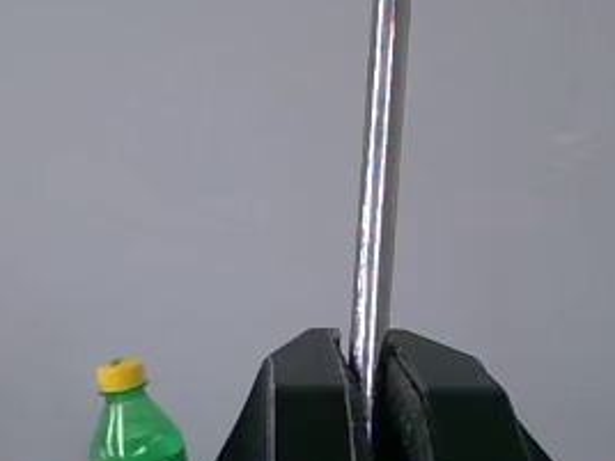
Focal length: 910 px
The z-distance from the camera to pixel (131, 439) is 0.557 metres.
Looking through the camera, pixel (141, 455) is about 0.555 metres away.
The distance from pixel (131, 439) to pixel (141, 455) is 0.012 metres.
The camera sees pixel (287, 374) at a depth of 0.080 metres.
